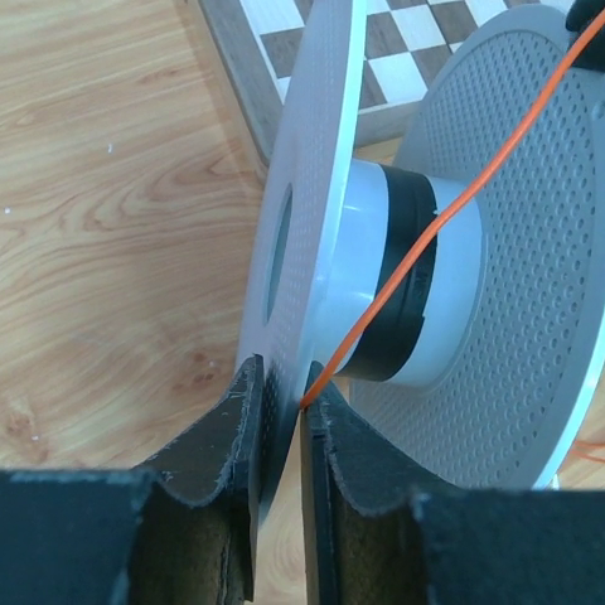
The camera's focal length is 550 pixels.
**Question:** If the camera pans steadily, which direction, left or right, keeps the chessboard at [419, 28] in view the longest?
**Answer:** right

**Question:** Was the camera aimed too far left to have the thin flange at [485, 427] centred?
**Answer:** yes

